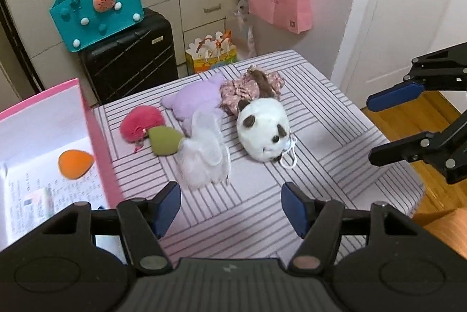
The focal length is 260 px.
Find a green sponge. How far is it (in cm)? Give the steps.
Location: (164, 139)
Endpoints: (150, 144), (183, 135)
Size in pixels = √((183 - 150)² + (144 - 135)²) = 34 px
True size ≈ 4.7 cm
Depth = focal length · true size / size in pixels = 260 · 4.7 / 34 = 35.9 cm
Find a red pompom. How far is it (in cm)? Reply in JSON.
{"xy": [142, 124], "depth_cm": 34.6}
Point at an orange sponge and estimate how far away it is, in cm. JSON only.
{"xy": [74, 162], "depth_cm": 30.3}
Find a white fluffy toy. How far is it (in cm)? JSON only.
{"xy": [204, 155], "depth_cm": 28.8}
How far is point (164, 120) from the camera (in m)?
0.372
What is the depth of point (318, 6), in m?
0.849
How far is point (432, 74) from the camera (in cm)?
17.0
